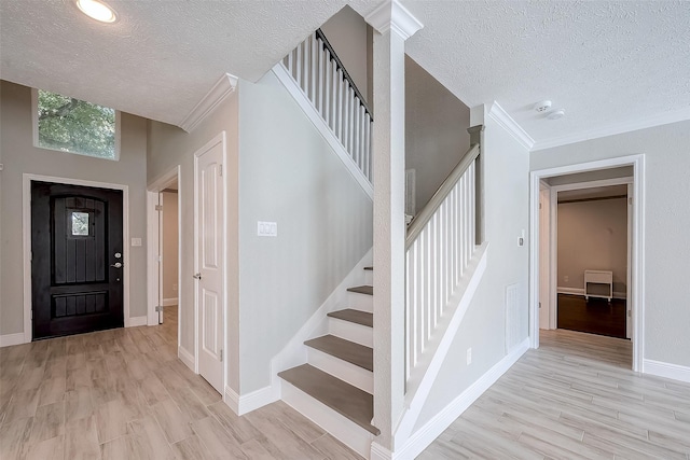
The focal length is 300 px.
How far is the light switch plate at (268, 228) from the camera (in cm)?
227.1
